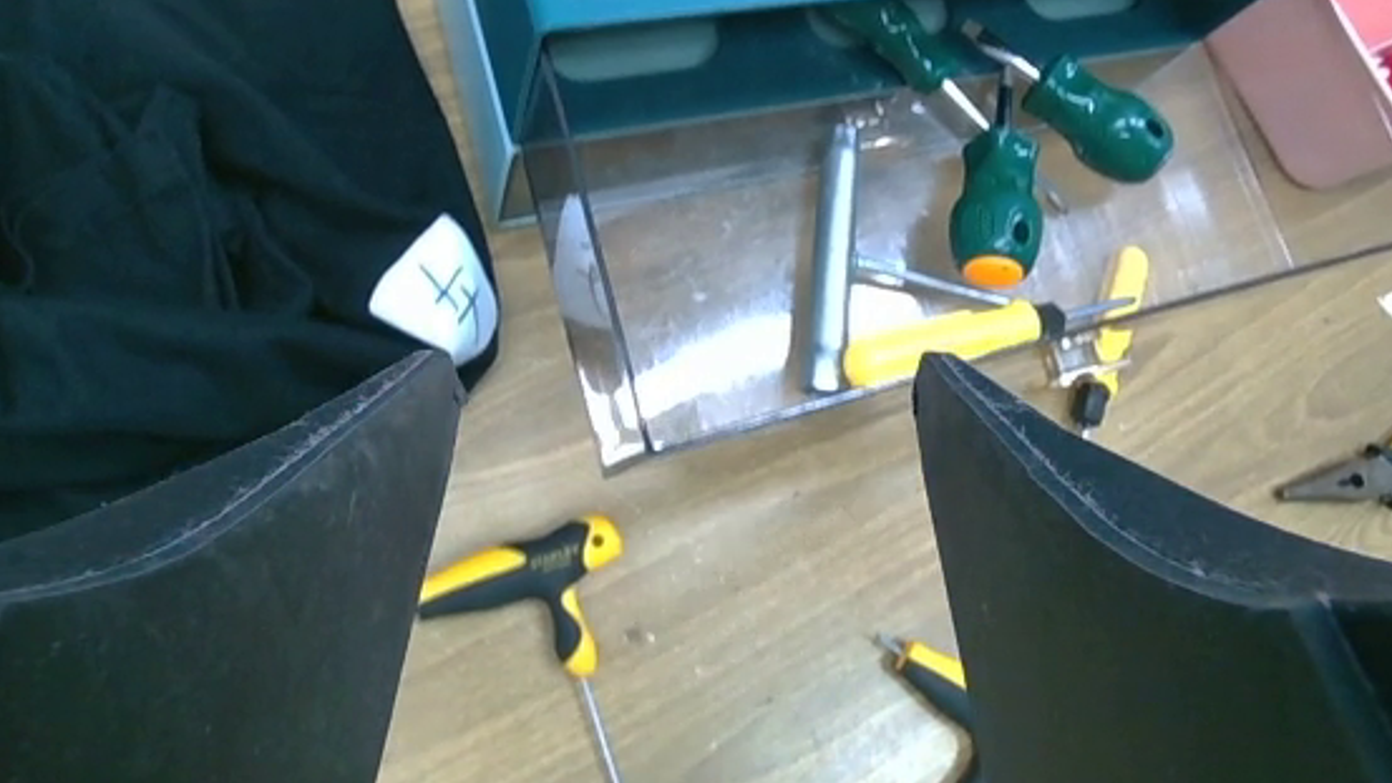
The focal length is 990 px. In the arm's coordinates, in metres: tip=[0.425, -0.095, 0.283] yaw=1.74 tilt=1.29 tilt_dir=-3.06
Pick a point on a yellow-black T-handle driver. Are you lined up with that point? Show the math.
Yellow-black T-handle driver: at (524, 565)
Going straight down, the gripper lands at: (516, 550)
Gap right in the image ≈ 0.004 m
Gap up in the image ≈ -0.006 m
Image right, in the arm's axes = (cos(yaw), sin(yaw)) = (cos(1.74), sin(1.74)) = (-0.168, 0.986)
Image up, in the arm's axes = (-sin(yaw), cos(yaw)) = (-0.986, -0.168)
Move = gap right · image right + gap up · image up = 0.004 · (-0.168, 0.986) + (-0.006) · (-0.986, -0.168) = (0.005, 0.005) m
Goal = tip + move = (0.425, -0.095) + (0.005, 0.005) = (0.430, -0.090) m
Distance to move = √(0.005² + 0.005²) = 0.007 m
Lined up (within 0.02 m)? 0.007 < 0.02, so yes
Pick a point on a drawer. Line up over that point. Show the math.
Drawer: at (668, 265)
Going straight down, the gripper lands at: (516, 550)
Gap right in the image ≈ 0.043 m
Gap up in the image ≈ 0.095 m
Image right, in the arm's axes = (cos(yaw), sin(yaw)) = (cos(1.74), sin(1.74)) = (-0.168, 0.986)
Image up, in the arm's axes = (-sin(yaw), cos(yaw)) = (-0.986, -0.168)
Move = gap right · image right + gap up · image up = 0.043 · (-0.168, 0.986) + 0.095 · (-0.986, -0.168) = (-0.101, 0.026) m
Goal = tip + move = (0.425, -0.095) + (-0.101, 0.026) = (0.324, -0.069) m
Distance to move = √((-0.101)² + 0.026²) = 0.104 m
Lined up before the move (within 0.02 m)? 0.104 ≥ 0.02, so no
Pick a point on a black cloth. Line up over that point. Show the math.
Black cloth: at (139, 192)
Going straight down, the gripper lands at: (516, 550)
Gap right in the image ≈ -0.137 m
Gap up in the image ≈ 0.106 m
Image right, in the arm's axes = (cos(yaw), sin(yaw)) = (cos(1.74), sin(1.74)) = (-0.168, 0.986)
Image up, in the arm's axes = (-sin(yaw), cos(yaw)) = (-0.986, -0.168)
Move = gap right · image right + gap up · image up = -0.137 · (-0.168, 0.986) + 0.106 · (-0.986, -0.168) = (-0.081, -0.153) m
Goal = tip + move = (0.425, -0.095) + (-0.081, -0.153) = (0.344, -0.248) m
Distance to move = √((-0.081)² + (-0.153)²) = 0.173 m
Lined up before the move (within 0.02 m)? 0.173 ≥ 0.02, so no
